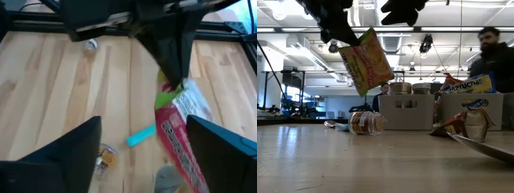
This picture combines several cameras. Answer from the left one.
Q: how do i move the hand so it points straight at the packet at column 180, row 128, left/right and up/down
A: 3.2 centimetres right; 2.4 centimetres down
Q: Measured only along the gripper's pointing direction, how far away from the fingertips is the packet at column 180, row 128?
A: 3.3 centimetres
